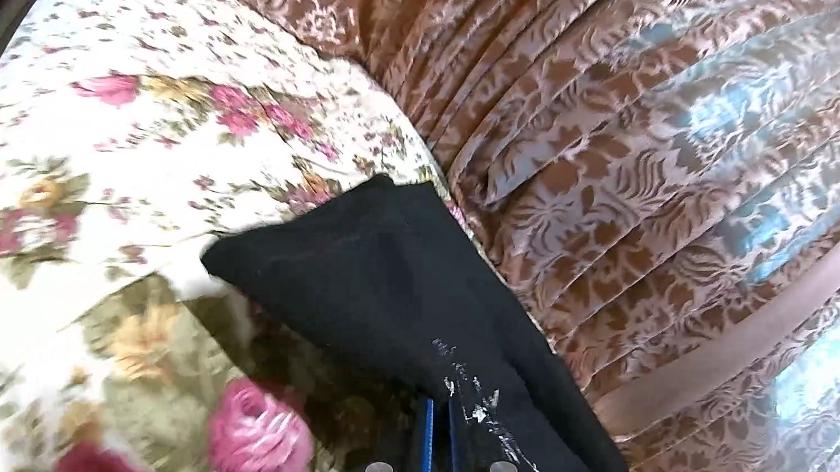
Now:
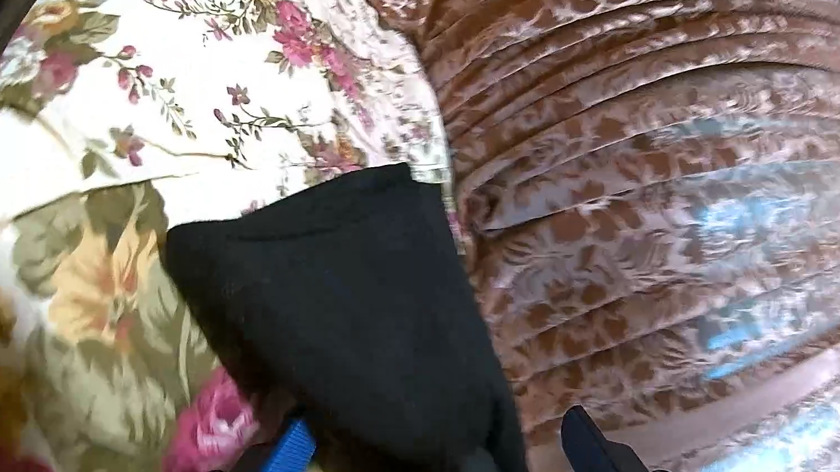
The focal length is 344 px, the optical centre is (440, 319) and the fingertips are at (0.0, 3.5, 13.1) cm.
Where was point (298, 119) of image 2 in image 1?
[263, 178]
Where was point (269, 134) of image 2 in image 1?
[240, 199]
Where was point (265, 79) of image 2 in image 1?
[223, 158]
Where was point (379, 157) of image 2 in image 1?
[353, 178]
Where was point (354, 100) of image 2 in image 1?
[310, 139]
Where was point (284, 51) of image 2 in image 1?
[230, 129]
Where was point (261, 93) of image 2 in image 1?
[223, 171]
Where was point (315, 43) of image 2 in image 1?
[256, 108]
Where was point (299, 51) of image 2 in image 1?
[243, 123]
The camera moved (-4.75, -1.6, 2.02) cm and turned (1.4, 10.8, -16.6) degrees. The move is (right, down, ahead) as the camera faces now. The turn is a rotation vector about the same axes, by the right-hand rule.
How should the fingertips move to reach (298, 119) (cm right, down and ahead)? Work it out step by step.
Match in image 1: (263, 178)
Lens distortion: large, but it mostly cancels out here
Without the rotation = (263, 178) rotated by (-1.4, -10.8, 16.6) degrees = (229, 114)
Shift in x = 229 - 298 = -69 px
Pixels from centre = 229 - 440 = -211 px
Depth = (focal length * move right - pixels from centre * move ahead) / shift = (344 * (-4.75) - (-211) * 2.02) / (-69) = (-1634 - (-426.22)) / (-69) = -1207.78 / (-69) = 17.5 cm
Right of the camera ~ -8.9 cm
Down from the camera ~ -12.5 cm
Offset = (right, down, depth) - fingertips = (-8.9, -12.5, 17.5) - (0.0, 3.5, 13.1) = (-8.9, -16.0, 4.4) cm
If I closed now, would that point be between the fingertips? no
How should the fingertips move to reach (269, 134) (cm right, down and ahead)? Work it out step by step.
Match in image 1: (240, 199)
Lens distortion: large, but it mostly cancels out here
Without the rotation = (240, 199) rotated by (-1.4, -10.8, 16.6) degrees = (195, 125)
Shift in x = 195 - 269 = -74 px
Pixels from centre = 195 - 440 = -245 px
Depth = (focal length * move right - pixels from centre * move ahead) / shift = (344 * (-4.75) - (-245) * 2.02) / (-74) = (-1634 - (-494.9)) / (-74) = -1139.1 / (-74) = 15.4 cm
Right of the camera ~ -9.5 cm
Down from the camera ~ -10.3 cm
Offset = (right, down, depth) - fingertips = (-9.5, -10.3, 15.4) - (0.0, 3.5, 13.1) = (-9.5, -13.8, 2.3) cm
If I closed now, would that point be between the fingertips? no
